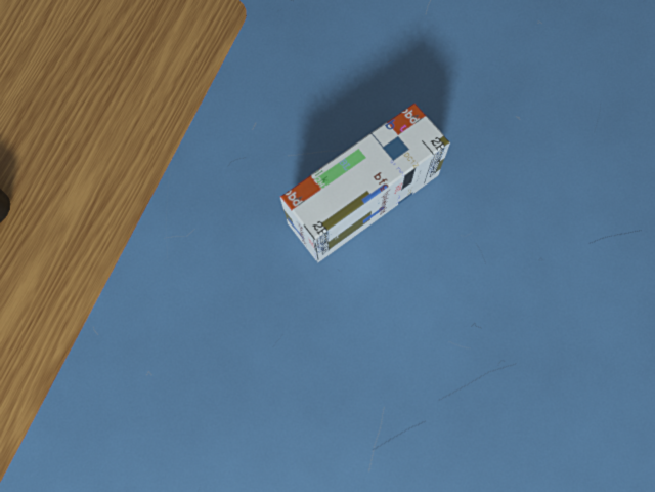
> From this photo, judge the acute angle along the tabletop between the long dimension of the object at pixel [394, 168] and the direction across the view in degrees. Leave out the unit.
37
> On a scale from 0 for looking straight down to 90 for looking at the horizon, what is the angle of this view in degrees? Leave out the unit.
17
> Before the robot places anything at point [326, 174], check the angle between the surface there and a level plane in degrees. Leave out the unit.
0
